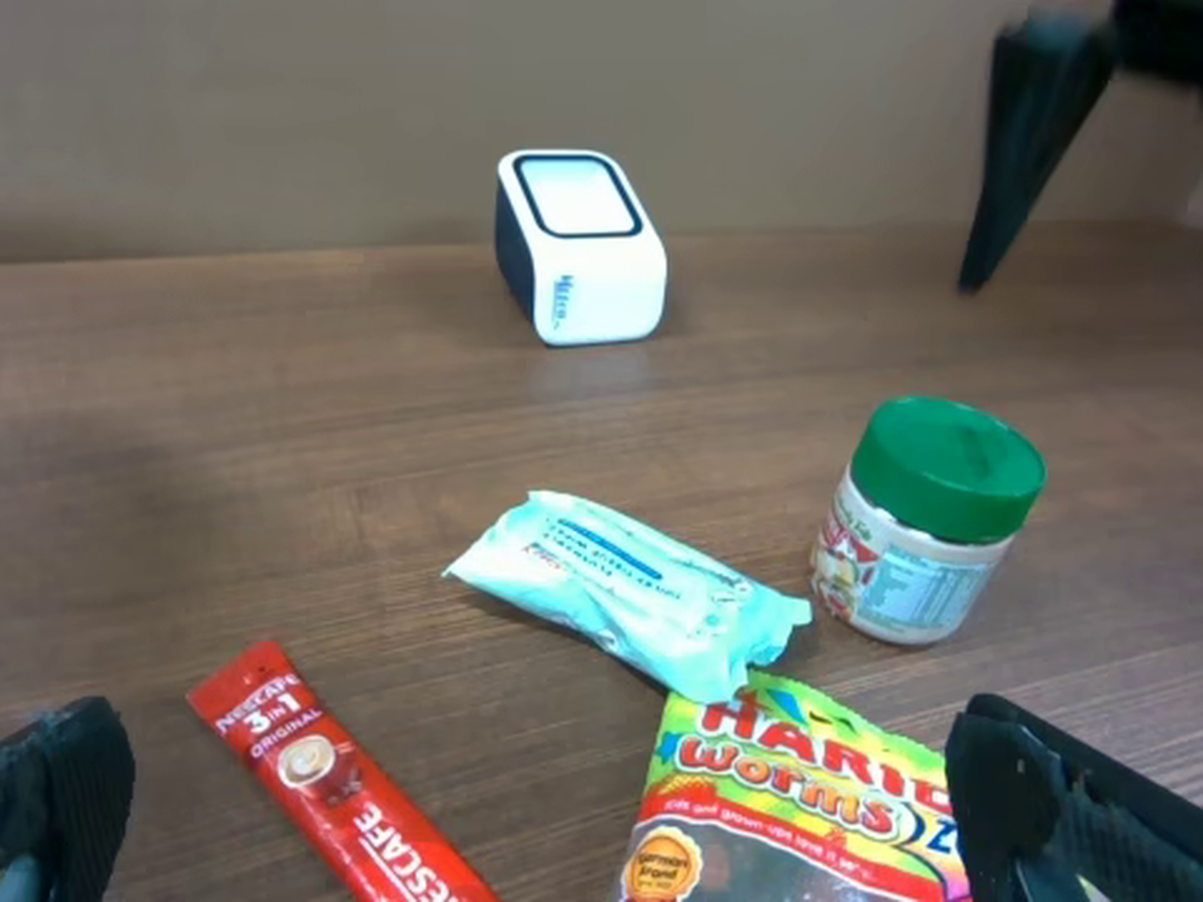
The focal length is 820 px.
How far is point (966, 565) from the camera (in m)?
0.302
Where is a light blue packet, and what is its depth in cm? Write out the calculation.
Location: (587, 567)
Edges: (491, 529), (772, 661)
Apparent size = sqrt((772 - 491)^2 + (661 - 529)^2) = 310 px
Real size ≈ 12.1 cm
Distance = focal length * real size / apparent size = 820 * 12.1 / 310 = 32.0 cm
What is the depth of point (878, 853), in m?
0.232
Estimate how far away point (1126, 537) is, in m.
0.416
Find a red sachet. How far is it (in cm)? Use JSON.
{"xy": [377, 838], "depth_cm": 24.1}
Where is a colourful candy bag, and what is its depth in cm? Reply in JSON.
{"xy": [793, 803], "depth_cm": 24.4}
